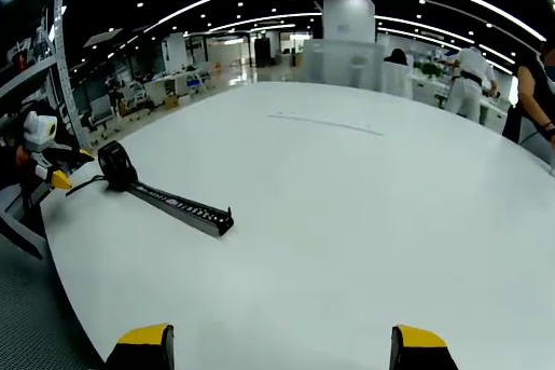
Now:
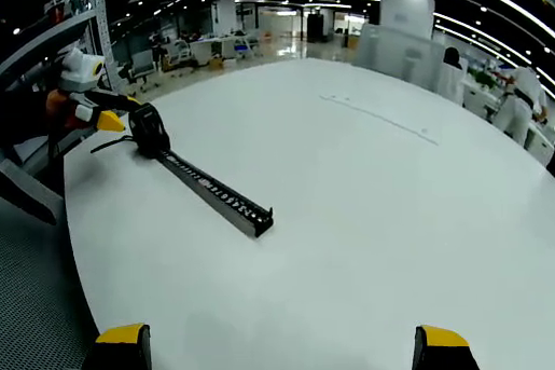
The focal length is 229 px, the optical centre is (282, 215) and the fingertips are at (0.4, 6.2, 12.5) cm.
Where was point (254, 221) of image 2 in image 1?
[217, 222]
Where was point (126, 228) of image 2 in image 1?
[107, 251]
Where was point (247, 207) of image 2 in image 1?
[209, 213]
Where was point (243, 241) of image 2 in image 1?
[209, 241]
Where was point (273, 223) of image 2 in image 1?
[234, 222]
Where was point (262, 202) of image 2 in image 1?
[221, 206]
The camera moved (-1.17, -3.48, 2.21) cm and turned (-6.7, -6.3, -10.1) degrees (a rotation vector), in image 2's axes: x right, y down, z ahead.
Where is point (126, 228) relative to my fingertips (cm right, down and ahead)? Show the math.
Same point in image 1: (107, 251)
Lens distortion: noticeable, but triangulation still works here
Without the rotation = (107, 251) rotated by (6.7, 6.3, 10.1) degrees = (143, 196)
Parallax in y = 196 - 228 = -32 px
Pixels from centre = 196 - 215 = -19 px
Depth = (focal length · move down - pixels from centre · move ahead) / parallax = (229 · (-3.48) - (-19) · 2.21) / (-32) = (-796.92 - (-41.99)) / (-32) = -754.93 / (-32) = 23.6 cm
Right of the camera ≈ -19.4 cm
Down from the camera ≈ 1.5 cm
From the fingertips = (right, down, depth) - fingertips = (-19.4, 1.5, 23.6) - (0.4, 6.2, 12.5) = (-19.8, -4.7, 11.1) cm
Between the fingers? no
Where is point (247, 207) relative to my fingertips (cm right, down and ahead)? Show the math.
Same point in image 1: (209, 213)
Lens distortion: small
Without the rotation = (209, 213) rotated by (6.7, 6.3, 10.1) degrees = (239, 176)
Parallax in y = 176 - 207 = -31 px
Pixels from centre = 176 - 215 = -39 px
Depth = (focal length · move down - pixels from centre · move ahead) / parallax = (229 · (-3.48) - (-39) · 2.21) / (-31) = (-796.92 - (-86.19)) / (-31) = -710.73 / (-31) = 22.9 cm
Right of the camera = (x - centre x) · depth / focal length = (247 - 282) · 22.9 / 229 = -3.5 cm
Down from the camera = (y - centre y) · depth / focal length = (207 - 215) · 22.9 / 229 = -0.8 cm
From the fingertips = (right, down, depth) - fingertips = (-3.5, -0.8, 22.9) - (0.4, 6.2, 12.5) = (-3.9, -7.0, 10.4) cm
Between the fingers? no
